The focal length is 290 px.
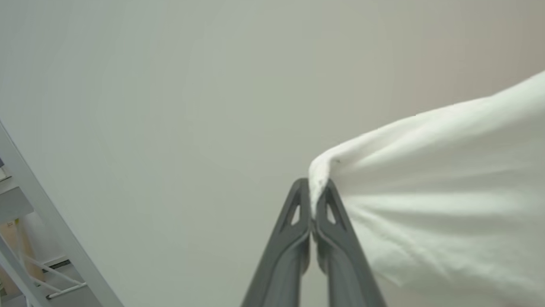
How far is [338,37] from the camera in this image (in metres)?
0.30

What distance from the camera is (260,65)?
1.037 feet

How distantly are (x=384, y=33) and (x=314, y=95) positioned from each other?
0.09 meters

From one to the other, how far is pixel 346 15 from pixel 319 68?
5.9cm

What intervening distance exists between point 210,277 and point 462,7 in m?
0.48

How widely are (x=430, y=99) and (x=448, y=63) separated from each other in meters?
0.04

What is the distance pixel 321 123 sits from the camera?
1.013 ft

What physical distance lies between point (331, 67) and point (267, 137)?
10.5 cm

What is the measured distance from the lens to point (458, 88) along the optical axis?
0.28m

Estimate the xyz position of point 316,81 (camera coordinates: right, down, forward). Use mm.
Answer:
(48, -76, 308)

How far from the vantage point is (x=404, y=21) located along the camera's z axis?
0.943ft

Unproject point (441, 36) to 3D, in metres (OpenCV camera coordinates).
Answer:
(0.173, -0.120, 0.283)

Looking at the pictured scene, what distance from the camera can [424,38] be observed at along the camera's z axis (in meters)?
0.29

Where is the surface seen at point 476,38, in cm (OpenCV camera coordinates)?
(20.8, -11.8, 27.8)

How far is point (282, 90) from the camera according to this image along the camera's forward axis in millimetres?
321

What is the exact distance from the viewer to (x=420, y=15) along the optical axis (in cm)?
28.5

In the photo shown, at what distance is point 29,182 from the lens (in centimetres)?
29.5

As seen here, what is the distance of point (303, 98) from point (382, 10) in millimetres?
119
